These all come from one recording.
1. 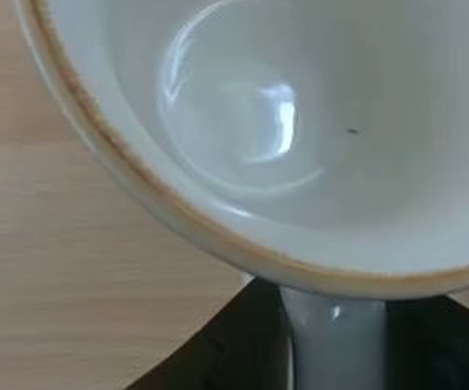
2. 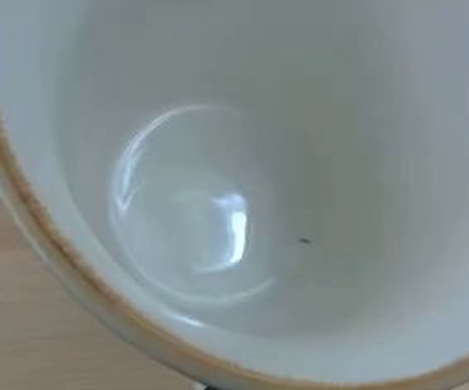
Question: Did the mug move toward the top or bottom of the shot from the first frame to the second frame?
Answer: Bottom.

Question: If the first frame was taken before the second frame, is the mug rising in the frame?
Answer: No.

